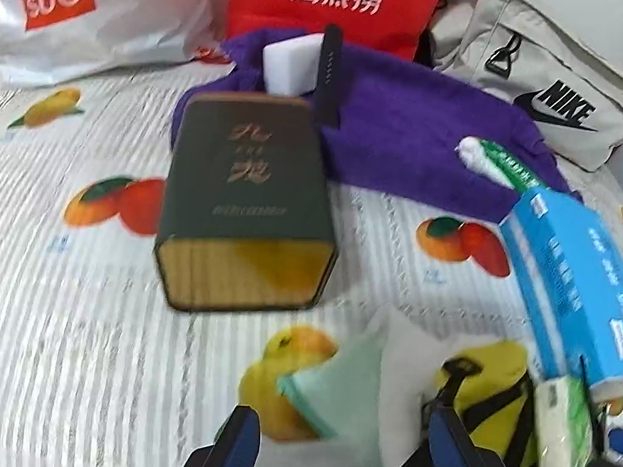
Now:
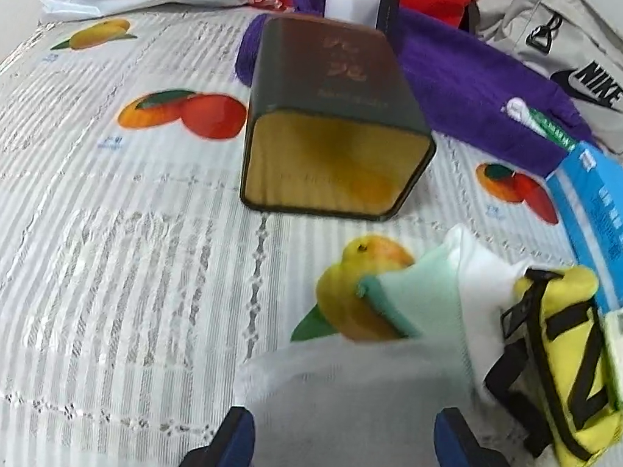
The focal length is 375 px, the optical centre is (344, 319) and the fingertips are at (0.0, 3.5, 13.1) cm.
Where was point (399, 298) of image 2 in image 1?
[315, 397]
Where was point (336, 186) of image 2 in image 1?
[260, 281]
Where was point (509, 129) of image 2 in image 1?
[454, 179]
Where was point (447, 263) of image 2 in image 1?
[369, 352]
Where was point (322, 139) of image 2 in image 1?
[225, 252]
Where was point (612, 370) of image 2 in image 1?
[538, 447]
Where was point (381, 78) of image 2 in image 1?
[285, 173]
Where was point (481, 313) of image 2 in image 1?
[399, 406]
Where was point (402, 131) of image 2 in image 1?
[298, 240]
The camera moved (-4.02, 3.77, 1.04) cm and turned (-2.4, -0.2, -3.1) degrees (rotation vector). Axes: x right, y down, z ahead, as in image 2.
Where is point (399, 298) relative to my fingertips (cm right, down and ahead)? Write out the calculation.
In image 1: (315, 397)
Lens distortion: small
With the camera's turn undone = (315, 397) rotated by (2.4, 0.2, 3.1) degrees = (313, 379)
Shift in x = 313 - 399 = -86 px
Pixels from centre = 313 - 344 = -31 px
Depth = (focal length * move right - pixels from centre * move ahead) / shift = (375 * (-4.02) - (-31) * 1.04) / (-86) = (-1507.5 - (-32.24)) / (-86) = -1475.26 / (-86) = 17.2 cm
Right of the camera = (x - centre x) * depth / focal length = (399 - 344) * 17.2 / 375 = 2.5 cm
Down from the camera = (y - centre y) * depth / focal length = (298 - 319) * 17.2 / 375 = -1.0 cm
From the fingertips = (right, down, depth) - fingertips = (2.5, -1.0, 17.2) - (0.0, 3.5, 13.1) = (2.5, -4.5, 4.1) cm
Between the fingers? no
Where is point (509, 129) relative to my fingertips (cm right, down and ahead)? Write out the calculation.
In image 1: (454, 179)
Lens distortion: too large to triangulate
Depth ~ 24.5 cm
Right of the camera ~ 12.9 cm
Down from the camera ~ -14.8 cm
From the fingertips = (right, down, depth) - fingertips = (12.9, -14.8, 24.5) - (0.0, 3.5, 13.1) = (12.9, -18.3, 11.4) cm
Between the fingers? no
